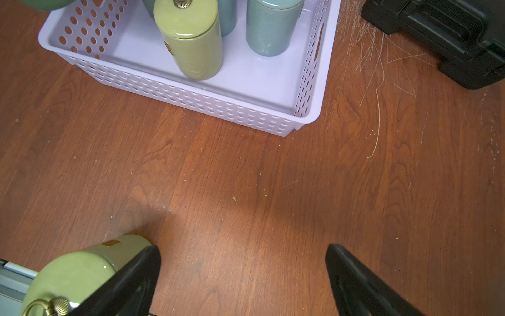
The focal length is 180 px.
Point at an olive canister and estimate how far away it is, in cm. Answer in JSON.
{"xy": [186, 20], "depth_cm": 20.5}
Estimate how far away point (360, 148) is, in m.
0.275
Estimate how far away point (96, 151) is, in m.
0.260
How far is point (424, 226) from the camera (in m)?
0.255
